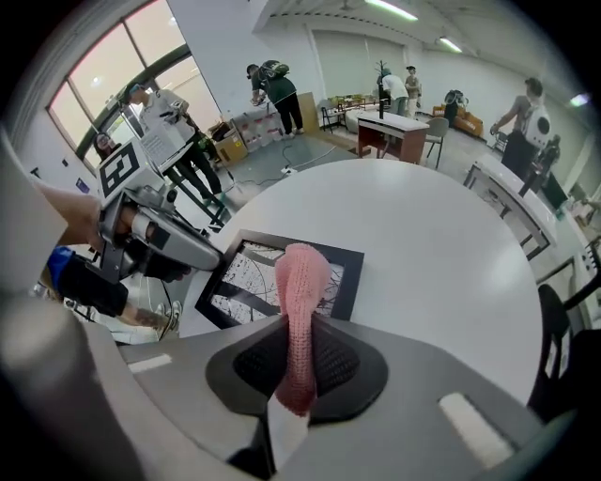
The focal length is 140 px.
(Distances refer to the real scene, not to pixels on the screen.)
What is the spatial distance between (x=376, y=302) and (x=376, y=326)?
0.021m

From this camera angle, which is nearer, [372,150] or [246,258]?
[246,258]

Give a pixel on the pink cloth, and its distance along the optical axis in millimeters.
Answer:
(300,273), 93 millimeters

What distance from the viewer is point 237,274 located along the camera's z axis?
0.149 m

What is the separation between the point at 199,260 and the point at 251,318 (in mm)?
81

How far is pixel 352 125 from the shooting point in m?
2.520

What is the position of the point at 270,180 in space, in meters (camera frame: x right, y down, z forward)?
(-0.358, -0.798, 1.639)

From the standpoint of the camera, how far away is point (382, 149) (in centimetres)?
124.6

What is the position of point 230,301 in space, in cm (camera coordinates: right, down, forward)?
(-7.2, 5.8, 13.4)

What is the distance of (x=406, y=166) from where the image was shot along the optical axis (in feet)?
0.674

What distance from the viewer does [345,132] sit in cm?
274.1

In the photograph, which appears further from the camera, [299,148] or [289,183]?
[299,148]

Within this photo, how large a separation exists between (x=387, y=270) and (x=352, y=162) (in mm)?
215

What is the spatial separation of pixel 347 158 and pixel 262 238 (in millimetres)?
1807

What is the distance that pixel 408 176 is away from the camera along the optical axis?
0.191 meters

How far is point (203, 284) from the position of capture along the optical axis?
0.530 feet

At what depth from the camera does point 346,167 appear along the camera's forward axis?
0.236 meters

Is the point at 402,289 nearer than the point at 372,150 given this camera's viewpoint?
Yes
